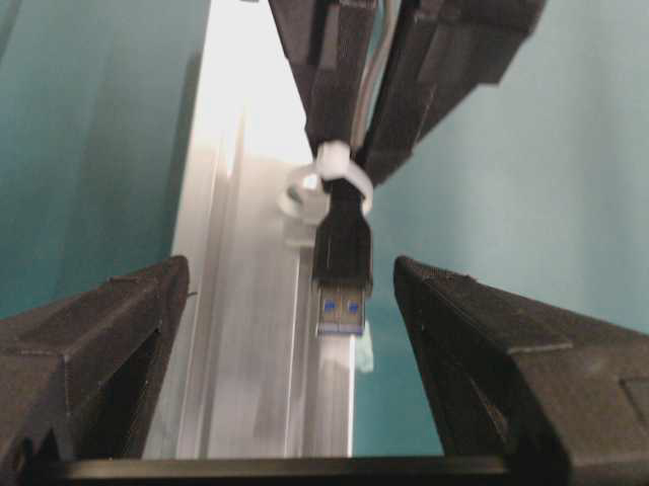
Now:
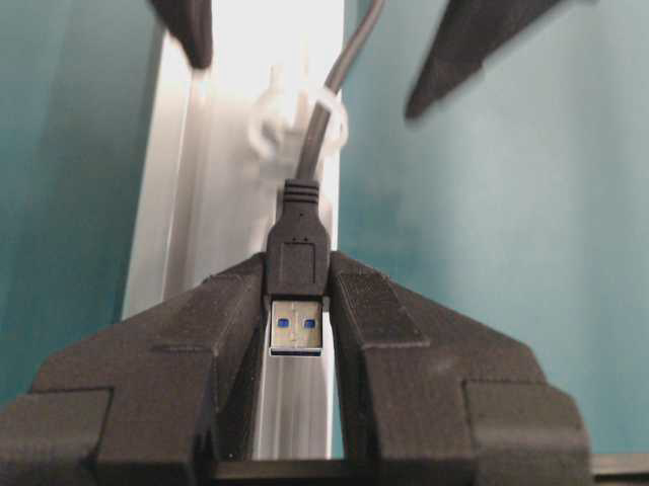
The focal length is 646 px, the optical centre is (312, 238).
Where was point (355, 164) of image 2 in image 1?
[372, 223]
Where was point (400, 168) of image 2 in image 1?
[414, 228]
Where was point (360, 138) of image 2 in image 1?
[377, 198]
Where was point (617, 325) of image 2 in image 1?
hidden
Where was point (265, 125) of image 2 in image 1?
[290, 188]
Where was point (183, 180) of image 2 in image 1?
[211, 237]
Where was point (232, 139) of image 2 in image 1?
[259, 198]
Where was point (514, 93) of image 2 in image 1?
[522, 160]
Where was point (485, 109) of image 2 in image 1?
[494, 174]
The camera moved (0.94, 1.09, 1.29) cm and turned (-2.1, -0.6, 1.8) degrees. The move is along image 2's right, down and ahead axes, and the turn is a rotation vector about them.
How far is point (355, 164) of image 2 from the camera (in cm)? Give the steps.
Match in image 1: (372, 223)
Lens distortion: small
Without the rotation = (372, 223) rotated by (2.1, 0.6, -1.8) degrees = (378, 197)
Parallax in y = 197 − 164 = 33 px
Pixels from centre = 197 − 238 = -41 px
Depth = (focal length × move down − pixels from centre × move ahead) / parallax = (646 × 1.09 − (-41) × 1.29) / 33 = (704.14 − (-52.89)) / 33 = 757.03 / 33 = 22.9 cm
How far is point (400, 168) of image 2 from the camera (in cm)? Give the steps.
Match in image 1: (414, 228)
Lens distortion: small
Without the rotation = (414, 228) rotated by (2.1, 0.6, -1.8) degrees = (420, 201)
Parallax in y = 201 − 168 = 33 px
Pixels from centre = 201 − 238 = -37 px
Depth = (focal length × move down − pixels from centre × move ahead) / parallax = (646 × 1.09 − (-37) × 1.29) / 33 = (704.14 − (-47.73)) / 33 = 751.87 / 33 = 22.8 cm
